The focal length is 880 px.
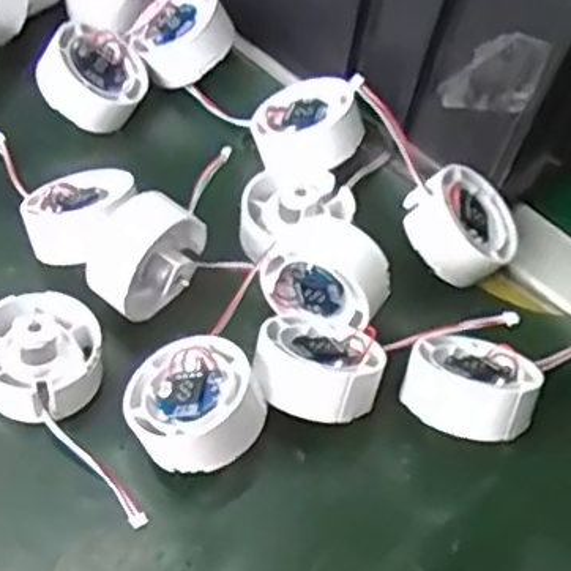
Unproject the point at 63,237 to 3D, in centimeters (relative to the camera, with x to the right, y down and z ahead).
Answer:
(-10.1, -2.2, 39.9)

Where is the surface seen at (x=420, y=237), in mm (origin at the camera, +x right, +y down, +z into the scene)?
(63, -22, 435)

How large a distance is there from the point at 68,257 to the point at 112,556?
0.458 ft

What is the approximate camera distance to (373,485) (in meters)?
0.379

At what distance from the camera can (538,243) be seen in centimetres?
48.0

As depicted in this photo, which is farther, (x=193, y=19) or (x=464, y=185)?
(x=193, y=19)

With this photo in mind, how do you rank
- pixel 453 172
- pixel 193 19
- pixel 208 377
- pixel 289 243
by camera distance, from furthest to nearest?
pixel 193 19 → pixel 453 172 → pixel 289 243 → pixel 208 377

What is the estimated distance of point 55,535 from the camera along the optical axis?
0.340 meters

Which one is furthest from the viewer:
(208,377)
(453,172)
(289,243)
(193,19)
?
(193,19)

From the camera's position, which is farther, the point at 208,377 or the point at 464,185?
the point at 464,185

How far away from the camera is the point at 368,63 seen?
1.638 ft

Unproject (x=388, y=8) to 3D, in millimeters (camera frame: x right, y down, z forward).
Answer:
(51, -140, 483)

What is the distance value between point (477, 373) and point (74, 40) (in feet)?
0.886

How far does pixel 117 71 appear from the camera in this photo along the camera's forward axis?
1.595 feet

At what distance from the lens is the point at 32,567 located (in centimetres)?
33.0

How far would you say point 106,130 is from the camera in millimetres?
483

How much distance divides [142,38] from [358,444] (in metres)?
0.263

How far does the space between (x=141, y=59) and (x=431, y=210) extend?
186mm

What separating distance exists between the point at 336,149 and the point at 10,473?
0.229 metres

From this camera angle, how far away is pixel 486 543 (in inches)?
13.94

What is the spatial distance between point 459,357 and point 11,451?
0.654ft

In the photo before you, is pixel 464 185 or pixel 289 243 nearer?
pixel 289 243

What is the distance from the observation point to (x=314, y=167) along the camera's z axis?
456mm
